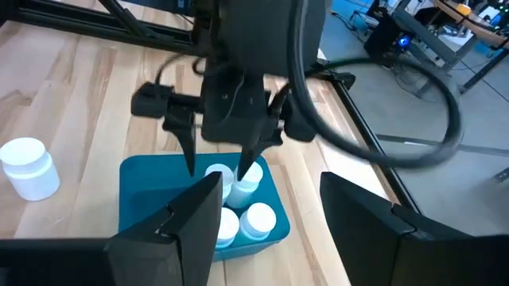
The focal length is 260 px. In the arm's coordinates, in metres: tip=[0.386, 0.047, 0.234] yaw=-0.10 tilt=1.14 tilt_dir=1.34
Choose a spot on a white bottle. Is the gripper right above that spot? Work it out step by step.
White bottle: at (27, 161)
Going straight down, the gripper lands: below the image
Gap right in the image: about -0.199 m
Gap up in the image: about 0.102 m
Image right, in the arm's axes = (cos(yaw), sin(yaw)) = (cos(-0.10), sin(-0.10)) = (0.995, -0.100)
Image up, in the arm's axes = (-sin(yaw), cos(yaw)) = (0.100, 0.995)
Move = gap right * image right + gap up * image up = -0.199 * (0.995, -0.100) + 0.102 * (0.100, 0.995) = (-0.188, 0.121) m
New position = tip + move = (0.386, 0.047) + (-0.188, 0.121) = (0.198, 0.168) m
Distance to move = sqrt((-0.188)^2 + 0.121^2) = 0.224 m
Lined up (within 0.02 m)? 0.224 >= 0.02, so no
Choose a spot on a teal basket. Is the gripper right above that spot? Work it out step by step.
Teal basket: at (156, 178)
Going straight down, the gripper lands: below the image
Gap right in the image: about -0.083 m
Gap up in the image: about 0.139 m
Image right, in the arm's axes = (cos(yaw), sin(yaw)) = (cos(-0.10), sin(-0.10)) = (0.995, -0.100)
Image up, in the arm's axes = (-sin(yaw), cos(yaw)) = (0.100, 0.995)
Move = gap right * image right + gap up * image up = -0.083 * (0.995, -0.100) + 0.139 * (0.100, 0.995) = (-0.069, 0.147) m
New position = tip + move = (0.386, 0.047) + (-0.069, 0.147) = (0.317, 0.194) m
Distance to move = sqrt((-0.069)^2 + 0.147^2) = 0.162 m
Lined up (within 0.02 m)? 0.162 >= 0.02, so no
